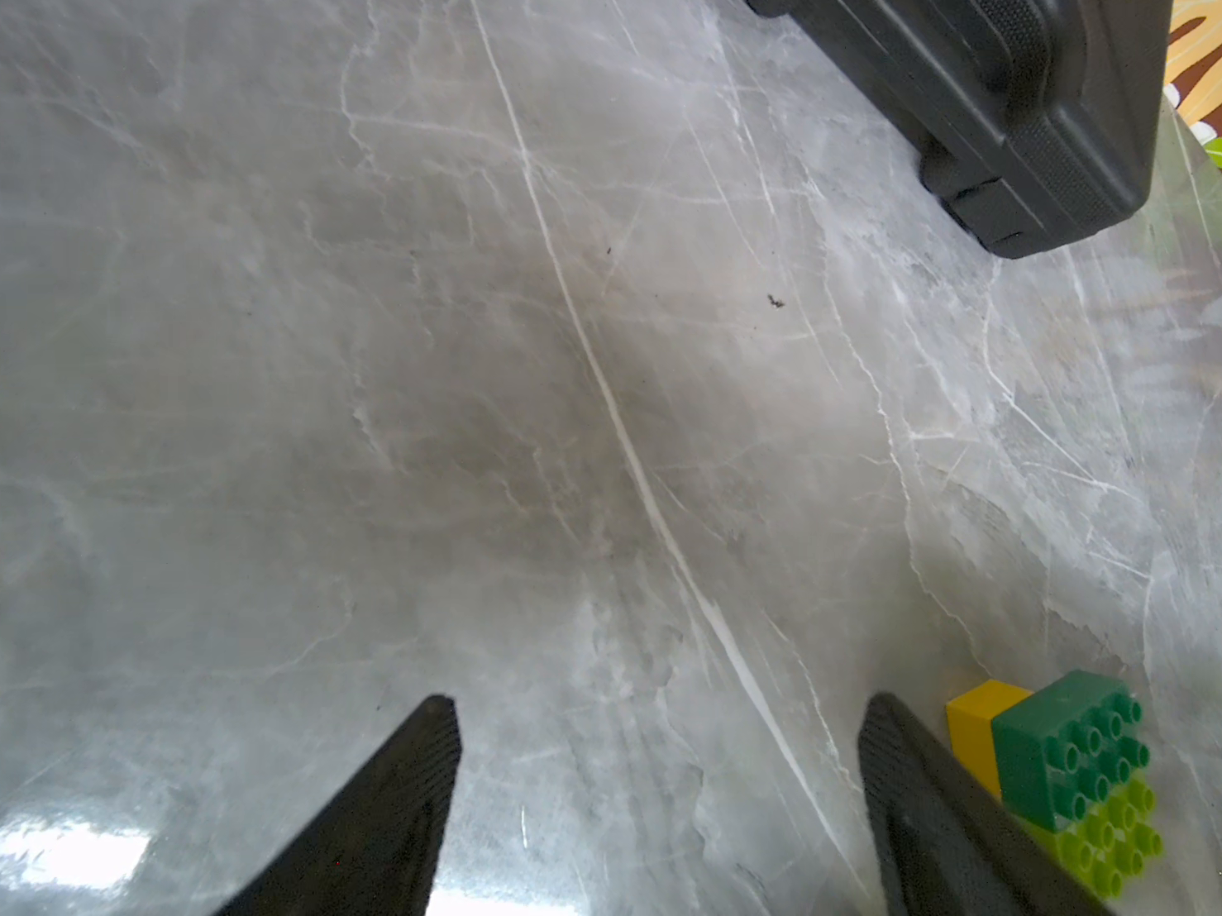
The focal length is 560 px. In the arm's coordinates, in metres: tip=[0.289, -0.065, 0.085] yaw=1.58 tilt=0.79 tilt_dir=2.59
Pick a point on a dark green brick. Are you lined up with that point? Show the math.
Dark green brick: at (1067, 748)
Where the gripper would land if lowered straight down: (537, 646)
Error right in the picture ≈ 0.187 m
Error up in the picture ≈ -0.045 m
Picture right, in the arm's axes = (cos(yaw), sin(yaw)) = (cos(1.58), sin(1.58)) = (-0.009, 1.000)
Picture up, in the arm's axes = (-sin(yaw), cos(yaw)) = (-1.000, -0.009)
Move = error right · picture right + error up · picture up = 0.187 · (-0.009, 1.000) + (-0.045) · (-1.000, -0.009) = (0.043, 0.187) m
Goal = tip + move = (0.289, -0.065) + (0.043, 0.187) = (0.332, 0.122) m
Length of the move = √(0.043² + 0.187²) = 0.192 m
Lined up (within 0.02 m)? 0.192 ≥ 0.02, so no
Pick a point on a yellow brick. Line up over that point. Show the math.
Yellow brick: at (973, 711)
Where the gripper would land if lowered straight down: (537, 646)
Error right in the picture ≈ 0.176 m
Error up in the picture ≈ -0.039 m
Picture right, in the arm's axes = (cos(yaw), sin(yaw)) = (cos(1.58), sin(1.58)) = (-0.009, 1.000)
Picture up, in the arm's axes = (-sin(yaw), cos(yaw)) = (-1.000, -0.009)
Move = error right · picture right + error up · picture up = 0.176 · (-0.009, 1.000) + (-0.039) · (-1.000, -0.009) = (0.037, 0.176) m
Goal = tip + move = (0.289, -0.065) + (0.037, 0.176) = (0.326, 0.111) m
Length of the move = √(0.037² + 0.176²) = 0.180 m
Lined up before moving (within 0.02 m)? 0.180 ≥ 0.02, so no
